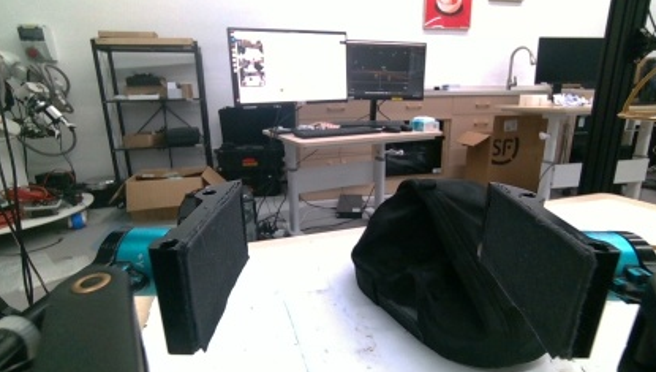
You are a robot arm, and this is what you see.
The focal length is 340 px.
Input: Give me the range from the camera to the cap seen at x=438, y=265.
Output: about 291 mm
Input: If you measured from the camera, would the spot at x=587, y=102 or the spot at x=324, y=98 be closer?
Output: the spot at x=324, y=98
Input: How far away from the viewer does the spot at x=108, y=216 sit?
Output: about 2524 mm
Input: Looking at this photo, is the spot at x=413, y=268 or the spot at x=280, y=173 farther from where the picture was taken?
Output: the spot at x=280, y=173
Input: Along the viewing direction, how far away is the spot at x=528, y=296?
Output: about 80 mm
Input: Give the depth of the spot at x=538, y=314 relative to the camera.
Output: about 77 mm
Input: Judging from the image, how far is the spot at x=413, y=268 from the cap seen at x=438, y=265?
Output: about 25 mm
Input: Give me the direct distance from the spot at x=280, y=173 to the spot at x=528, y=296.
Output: about 2835 mm
